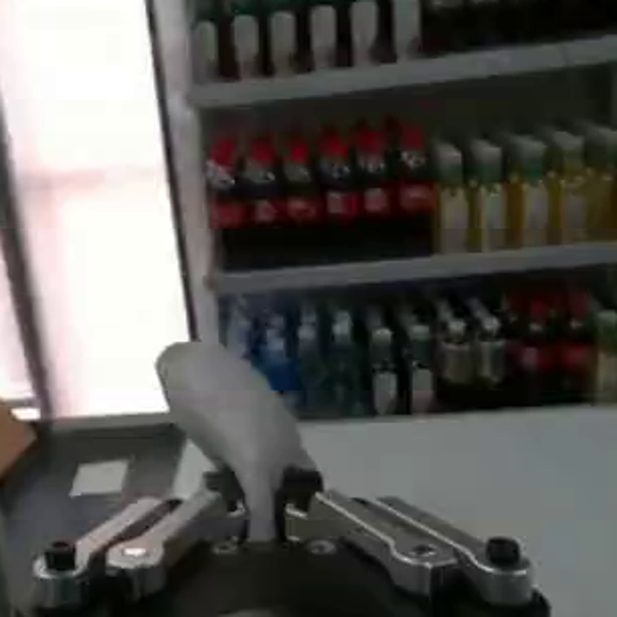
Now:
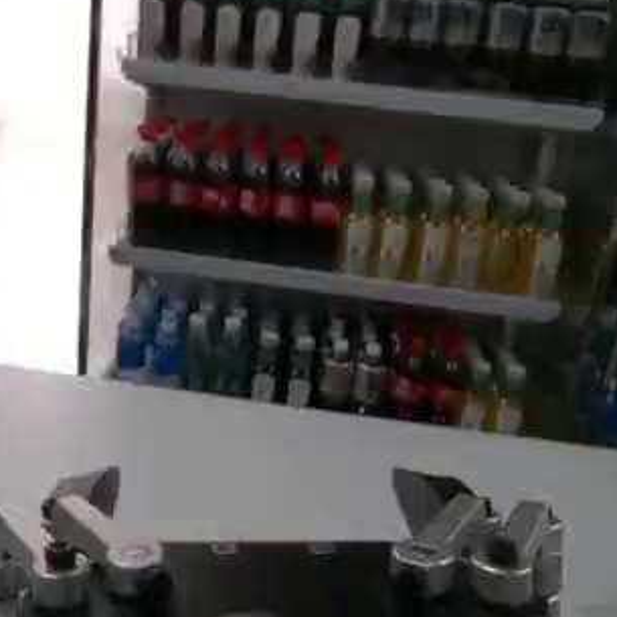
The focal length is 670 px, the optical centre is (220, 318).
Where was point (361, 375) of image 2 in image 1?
[483, 352]
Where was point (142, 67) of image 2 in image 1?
[204, 93]
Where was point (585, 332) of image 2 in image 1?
out of view
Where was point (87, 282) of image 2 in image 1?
[193, 317]
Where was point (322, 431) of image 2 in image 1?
[575, 436]
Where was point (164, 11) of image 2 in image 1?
[216, 32]
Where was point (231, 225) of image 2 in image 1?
[321, 230]
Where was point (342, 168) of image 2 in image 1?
[426, 149]
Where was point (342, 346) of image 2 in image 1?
[458, 328]
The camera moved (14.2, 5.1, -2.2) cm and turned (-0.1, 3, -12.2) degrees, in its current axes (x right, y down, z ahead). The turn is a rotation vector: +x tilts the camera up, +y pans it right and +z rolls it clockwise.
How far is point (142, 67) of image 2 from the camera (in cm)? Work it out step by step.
Same point in image 1: (204, 93)
Lens distortion: small
Without the rotation = (204, 93) rotated by (0.1, -3, 12.2) degrees = (217, 90)
Parallax in x = 217 − 142 = 75 px
Pixels from centre = 217 − 220 = -3 px
Depth = (focal length × move right − pixels from centre × move ahead) ÷ parallax = (670 × 14.2 − (-3) × (-2.2)) ÷ 75 = (9514 − 6.6) ÷ 75 = 9507.4 ÷ 75 = 126.8 cm
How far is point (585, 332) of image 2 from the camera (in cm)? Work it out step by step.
Same point in image 1: out of view, so can't triangulate
Estimated depth ≈ 120.2 cm
